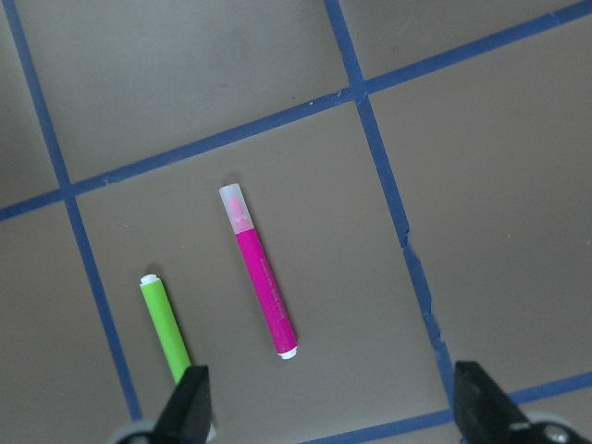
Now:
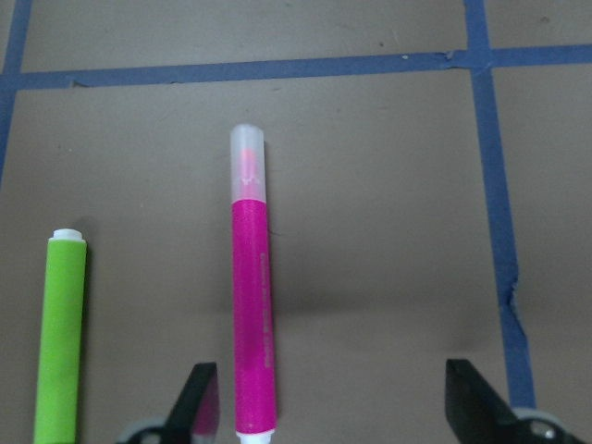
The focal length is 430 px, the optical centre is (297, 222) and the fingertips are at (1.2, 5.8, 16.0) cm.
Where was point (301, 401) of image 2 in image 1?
[307, 328]
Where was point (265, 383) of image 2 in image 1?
[285, 326]
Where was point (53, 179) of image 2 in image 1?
[124, 246]
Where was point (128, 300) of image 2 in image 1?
[196, 304]
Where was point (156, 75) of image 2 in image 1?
[157, 161]
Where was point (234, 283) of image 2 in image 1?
[252, 280]
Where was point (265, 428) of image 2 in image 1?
[292, 347]
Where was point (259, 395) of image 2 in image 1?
[283, 332]
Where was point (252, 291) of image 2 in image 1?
[263, 282]
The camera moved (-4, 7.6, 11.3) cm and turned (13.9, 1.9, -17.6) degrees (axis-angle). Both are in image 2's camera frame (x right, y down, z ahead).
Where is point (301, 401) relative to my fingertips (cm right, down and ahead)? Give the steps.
In image 1: (307, 328)
Lens distortion: small
With the camera's turn undone = (307, 328) rotated by (-13.9, -1.9, 17.6) degrees = (240, 442)
Shift in x = 240 - 301 = -61 px
Pixels from centre = 240 - 297 = -57 px
Depth = (focal length * move right - pixels from centre * move ahead) / shift = (430 * (-4) - (-57) * 11.3) / (-61) = (-1720 - (-644.1)) / (-61) = -1075.9 / (-61) = 17.6 cm
Right of the camera = (x - centre x) * depth / focal length = (301 - 297) * 17.6 / 430 = 0.2 cm
Down from the camera = (y - centre y) * depth / focal length = (401 - 222) * 17.6 / 430 = 7.3 cm
From the fingertips = (right, down, depth) - fingertips = (0.2, 7.3, 17.6) - (1.2, 5.8, 16.0) = (-1.0, 1.5, 1.6) cm
Between the fingers? maybe
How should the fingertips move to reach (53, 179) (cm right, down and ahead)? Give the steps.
In image 1: (124, 246)
Lens distortion: small
With the camera's turn undone = (124, 246) rotated by (-13.9, -1.9, 17.6) degrees = (87, 294)
Shift in y = 294 - 179 = 115 px
Pixels from centre = 294 - 222 = 72 px
Depth = (focal length * move down - pixels from centre * move ahead) / shift = (430 * 7.6 - 72 * 11.3) / 115 = (3268 - 813.6) / 115 = 2454.4 / 115 = 21.3 cm
Right of the camera = (x - centre x) * depth / focal length = (53 - 297) * 21.3 / 430 = -12.1 cm
Down from the camera = (y - centre y) * depth / focal length = (179 - 222) * 21.3 / 430 = -2.1 cm
From the fingertips = (right, down, depth) - fingertips = (-12.1, -2.1, 21.3) - (1.2, 5.8, 16.0) = (-13.3, -7.9, 5.3) cm
Between the fingers? no
